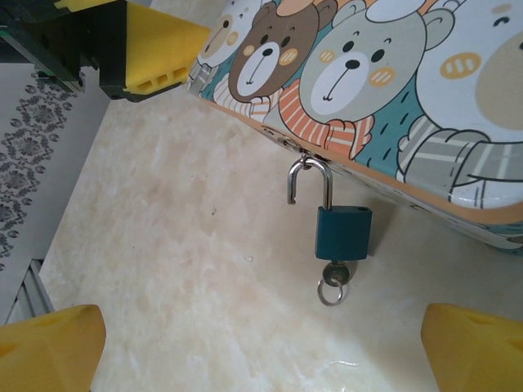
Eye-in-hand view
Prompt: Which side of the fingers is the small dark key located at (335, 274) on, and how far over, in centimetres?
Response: right by 3.6 centimetres

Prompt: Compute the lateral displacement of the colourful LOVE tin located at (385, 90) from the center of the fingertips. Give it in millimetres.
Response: right by 35 millimetres

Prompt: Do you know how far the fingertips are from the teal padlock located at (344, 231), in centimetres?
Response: around 6.9 centimetres

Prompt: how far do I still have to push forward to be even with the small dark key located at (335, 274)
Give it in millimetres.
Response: around 57 millimetres

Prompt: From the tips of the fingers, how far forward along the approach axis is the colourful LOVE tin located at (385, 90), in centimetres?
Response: around 2.8 centimetres

